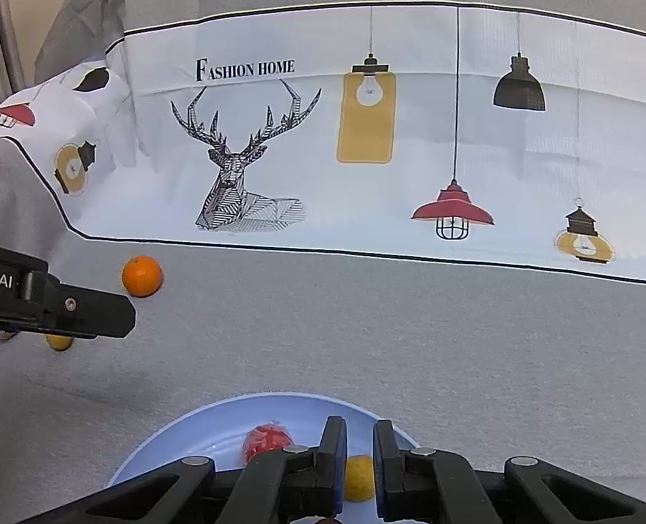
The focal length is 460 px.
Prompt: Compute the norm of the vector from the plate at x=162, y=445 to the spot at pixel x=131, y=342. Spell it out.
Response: Thirteen centimetres.

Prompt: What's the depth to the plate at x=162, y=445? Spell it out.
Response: Twenty-five centimetres.

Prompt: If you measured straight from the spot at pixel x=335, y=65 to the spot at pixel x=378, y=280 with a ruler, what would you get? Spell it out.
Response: Twenty-seven centimetres.

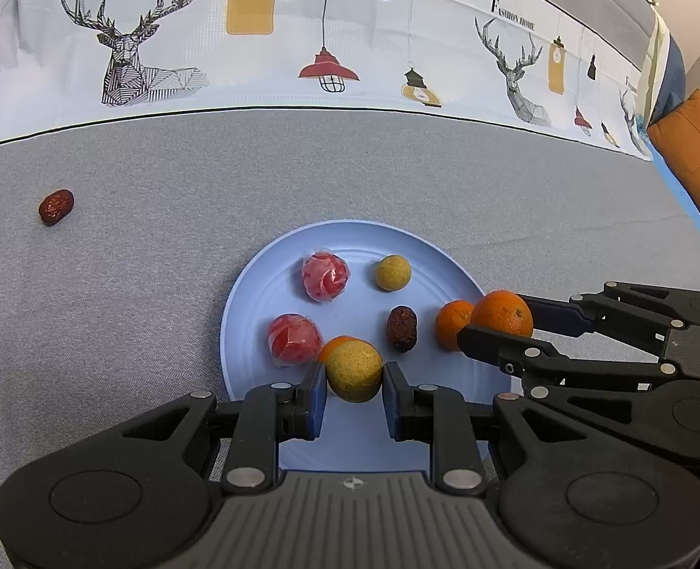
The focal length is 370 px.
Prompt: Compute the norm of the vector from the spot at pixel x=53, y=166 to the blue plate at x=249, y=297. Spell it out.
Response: Twenty-four centimetres.

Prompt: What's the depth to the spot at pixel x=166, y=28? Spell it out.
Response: Thirty-two centimetres.

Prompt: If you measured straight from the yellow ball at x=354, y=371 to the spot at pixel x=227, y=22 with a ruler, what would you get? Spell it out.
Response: Forty-three centimetres.

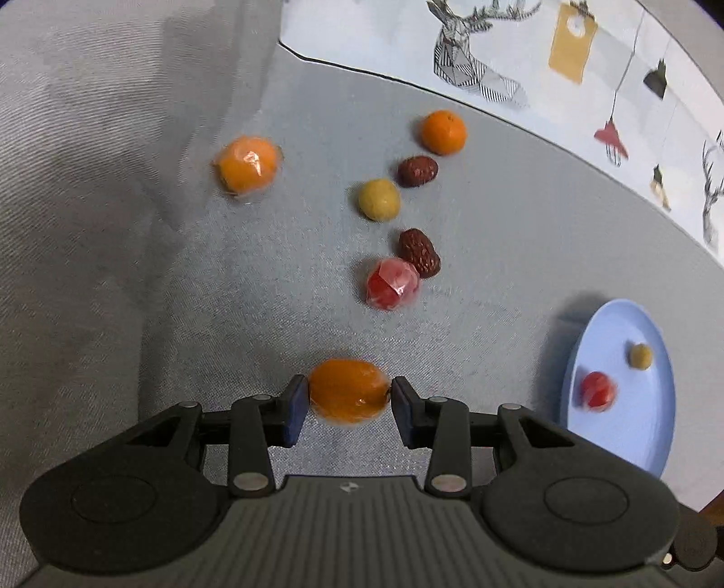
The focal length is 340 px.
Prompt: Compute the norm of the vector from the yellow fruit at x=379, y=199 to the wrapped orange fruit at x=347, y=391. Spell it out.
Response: Twelve centimetres.

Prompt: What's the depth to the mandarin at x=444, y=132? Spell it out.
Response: Twenty-three centimetres.

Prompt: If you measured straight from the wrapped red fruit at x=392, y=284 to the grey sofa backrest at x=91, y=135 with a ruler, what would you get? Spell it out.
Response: Sixteen centimetres.

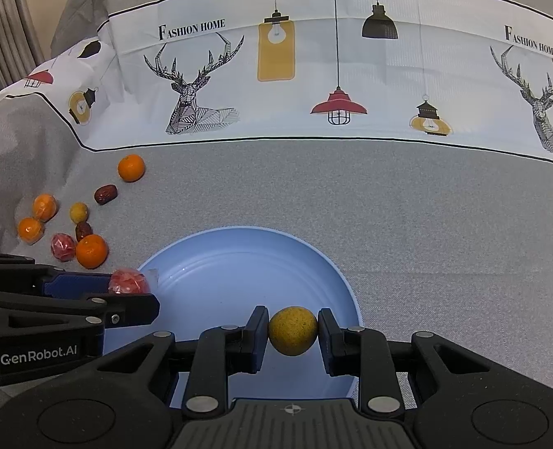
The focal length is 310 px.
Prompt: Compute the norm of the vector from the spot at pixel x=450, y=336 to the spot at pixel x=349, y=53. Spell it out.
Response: Forty-two centimetres.

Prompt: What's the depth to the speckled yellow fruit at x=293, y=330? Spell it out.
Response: Thirteen centimetres.

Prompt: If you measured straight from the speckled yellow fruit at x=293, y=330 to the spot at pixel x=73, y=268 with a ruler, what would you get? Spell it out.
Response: Twenty-nine centimetres.

